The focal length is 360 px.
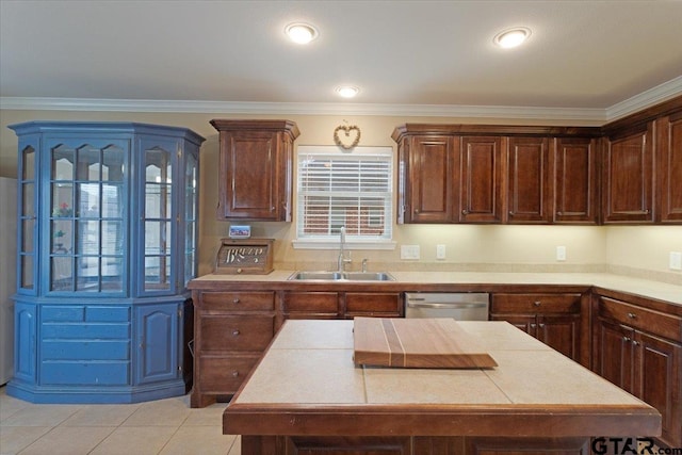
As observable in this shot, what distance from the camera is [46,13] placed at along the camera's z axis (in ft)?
6.50

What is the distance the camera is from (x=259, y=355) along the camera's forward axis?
2.70 meters

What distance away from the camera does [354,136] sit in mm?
3391

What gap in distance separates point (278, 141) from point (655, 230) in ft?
10.5

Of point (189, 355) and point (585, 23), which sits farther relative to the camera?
point (189, 355)

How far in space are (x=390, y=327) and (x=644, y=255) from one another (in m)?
2.90

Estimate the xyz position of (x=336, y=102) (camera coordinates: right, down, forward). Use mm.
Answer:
(-44, -1145, 3275)

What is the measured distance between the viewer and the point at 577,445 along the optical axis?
35.9 inches

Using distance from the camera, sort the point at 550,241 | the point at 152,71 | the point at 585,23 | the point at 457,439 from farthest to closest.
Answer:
the point at 550,241 → the point at 152,71 → the point at 585,23 → the point at 457,439

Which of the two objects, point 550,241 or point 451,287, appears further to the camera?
point 550,241

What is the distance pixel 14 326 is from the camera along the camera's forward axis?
118 inches

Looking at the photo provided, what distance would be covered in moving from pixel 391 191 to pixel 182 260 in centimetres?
197

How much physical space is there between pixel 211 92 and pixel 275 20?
51.0 inches

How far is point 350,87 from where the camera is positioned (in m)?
2.92

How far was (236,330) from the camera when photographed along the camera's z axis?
2699mm

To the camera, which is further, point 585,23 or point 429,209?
point 429,209

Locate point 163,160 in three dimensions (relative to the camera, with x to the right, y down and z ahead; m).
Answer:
(-1.45, -0.55, 2.92)

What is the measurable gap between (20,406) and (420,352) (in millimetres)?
3282

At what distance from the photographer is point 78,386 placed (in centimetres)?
276

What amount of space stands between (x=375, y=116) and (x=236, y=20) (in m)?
1.65

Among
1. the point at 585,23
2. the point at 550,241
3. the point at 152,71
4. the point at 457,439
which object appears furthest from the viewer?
the point at 550,241

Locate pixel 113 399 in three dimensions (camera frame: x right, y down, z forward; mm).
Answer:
(-1751, 1321, 2746)

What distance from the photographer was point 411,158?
10.0 ft
